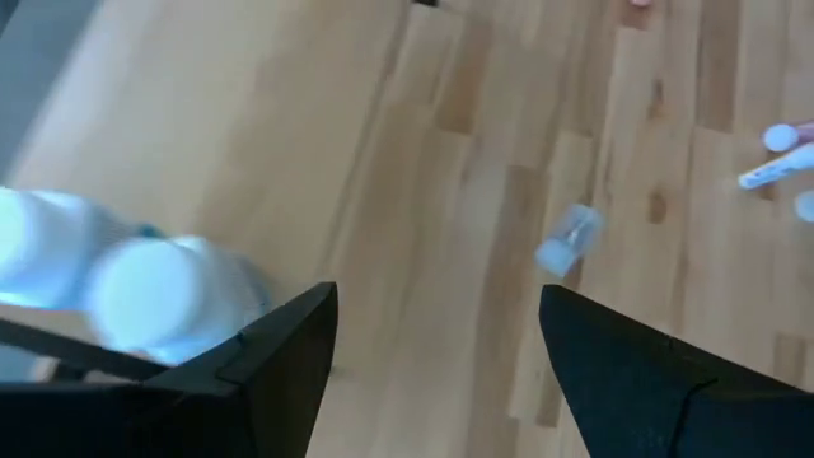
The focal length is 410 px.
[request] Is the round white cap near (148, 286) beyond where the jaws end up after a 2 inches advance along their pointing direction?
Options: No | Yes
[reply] No
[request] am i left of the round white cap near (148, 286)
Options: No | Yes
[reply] No
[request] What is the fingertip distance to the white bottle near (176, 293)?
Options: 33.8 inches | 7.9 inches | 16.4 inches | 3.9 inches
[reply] 3.9 inches
